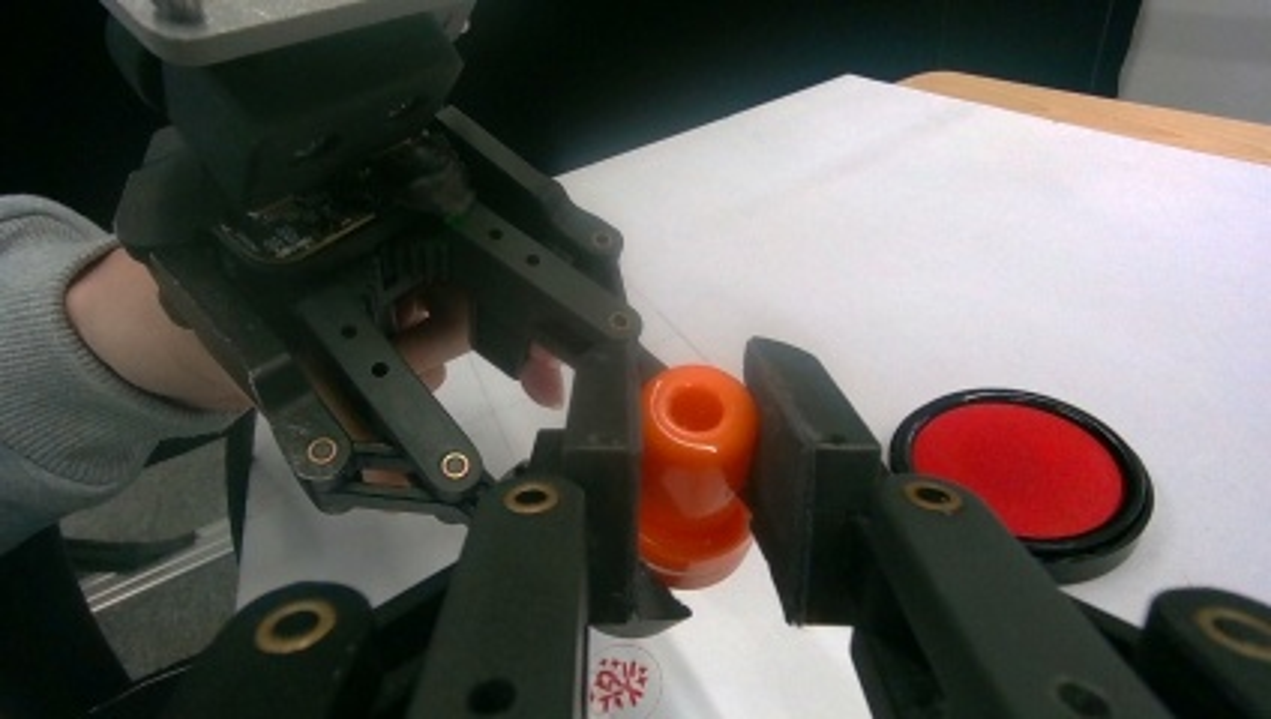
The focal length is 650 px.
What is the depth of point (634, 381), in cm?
9.0
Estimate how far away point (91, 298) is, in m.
0.19
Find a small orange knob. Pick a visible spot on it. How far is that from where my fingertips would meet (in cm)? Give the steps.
Where the fingertips would meet: at (685, 396), depth ≈ 11.2 cm
Small orange knob: at (699, 405), depth ≈ 9.7 cm
Forward = object depth - fingertip depth = 9.7 - 11.2 = -1.5 cm
Right of the fingertips ≈ 0.1 cm
Down from the fingertips ≈ 0.1 cm
Distance = √(forward² + right² + down²) = √((-1.5)² + 0.1² + 0.1²) = 1.5 cm
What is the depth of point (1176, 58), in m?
1.35
